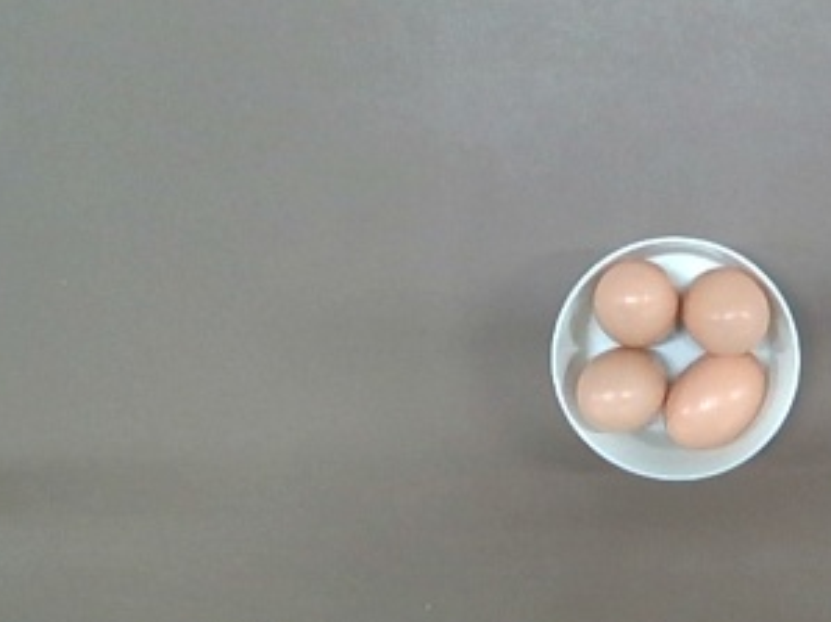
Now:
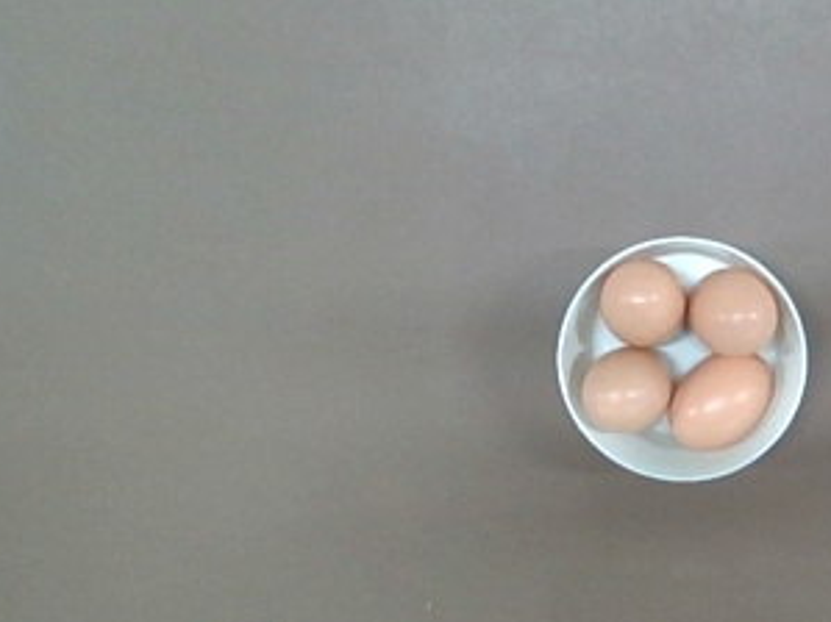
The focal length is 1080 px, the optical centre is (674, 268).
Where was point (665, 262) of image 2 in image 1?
[658, 262]
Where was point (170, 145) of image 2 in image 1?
[166, 153]
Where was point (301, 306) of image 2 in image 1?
[297, 311]
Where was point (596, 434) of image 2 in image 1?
[590, 434]
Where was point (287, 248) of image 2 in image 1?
[283, 253]
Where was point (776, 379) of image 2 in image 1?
[770, 376]
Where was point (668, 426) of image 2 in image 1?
[663, 425]
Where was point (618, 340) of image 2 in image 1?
[612, 340]
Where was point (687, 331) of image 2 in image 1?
[681, 331]
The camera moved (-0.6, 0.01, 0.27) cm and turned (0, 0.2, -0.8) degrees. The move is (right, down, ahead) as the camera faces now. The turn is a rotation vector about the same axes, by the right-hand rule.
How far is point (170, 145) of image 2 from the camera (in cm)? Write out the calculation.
In image 1: (166, 153)
Lens distortion: small
With the camera's turn undone = (166, 153) rotated by (0, -0.2, 0.8) degrees = (163, 146)
Parallax in x = 163 - 170 = -7 px, too small to triangulate
Depth: about 55.4 cm
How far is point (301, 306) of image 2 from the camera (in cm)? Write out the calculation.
In image 1: (297, 311)
Lens distortion: small
With the camera's turn undone = (297, 311) rotated by (0, -0.2, 0.8) degrees = (292, 306)
Parallax in x = 292 - 301 = -9 px, too small to triangulate
Depth: about 56.3 cm
